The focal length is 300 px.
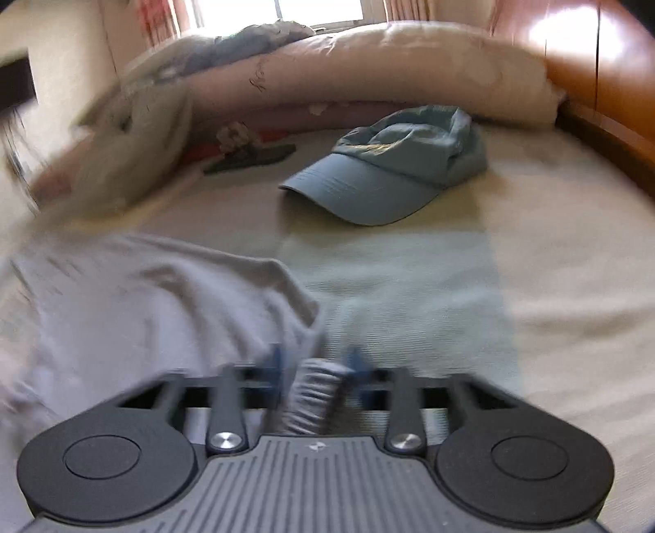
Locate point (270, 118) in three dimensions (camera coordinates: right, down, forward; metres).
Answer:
(-0.093, -0.312, 0.518)

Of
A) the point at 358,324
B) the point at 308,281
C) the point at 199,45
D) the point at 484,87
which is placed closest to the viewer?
the point at 358,324

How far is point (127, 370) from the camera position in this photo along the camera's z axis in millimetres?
179

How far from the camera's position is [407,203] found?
0.269 m

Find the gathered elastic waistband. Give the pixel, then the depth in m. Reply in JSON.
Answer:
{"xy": [311, 393], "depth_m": 0.123}

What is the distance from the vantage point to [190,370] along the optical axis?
0.546ft

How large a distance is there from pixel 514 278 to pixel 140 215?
1.579 ft

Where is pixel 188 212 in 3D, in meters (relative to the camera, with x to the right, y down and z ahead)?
(-0.167, -0.089, 0.359)

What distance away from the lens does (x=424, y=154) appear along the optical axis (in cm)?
27.0

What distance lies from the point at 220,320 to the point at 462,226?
202mm

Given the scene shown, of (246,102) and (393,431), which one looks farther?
(246,102)

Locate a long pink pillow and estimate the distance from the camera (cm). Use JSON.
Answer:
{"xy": [368, 69], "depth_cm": 42.3}

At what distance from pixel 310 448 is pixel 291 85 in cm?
55.9

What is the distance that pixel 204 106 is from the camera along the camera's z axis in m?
0.485

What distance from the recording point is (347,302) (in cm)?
19.6

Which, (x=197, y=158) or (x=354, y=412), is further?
(x=197, y=158)

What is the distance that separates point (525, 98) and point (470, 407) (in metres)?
0.584

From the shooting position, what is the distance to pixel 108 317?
23.1cm

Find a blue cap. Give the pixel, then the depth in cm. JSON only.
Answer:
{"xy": [388, 172], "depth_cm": 27.0}

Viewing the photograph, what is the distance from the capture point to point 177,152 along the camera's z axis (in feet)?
1.703
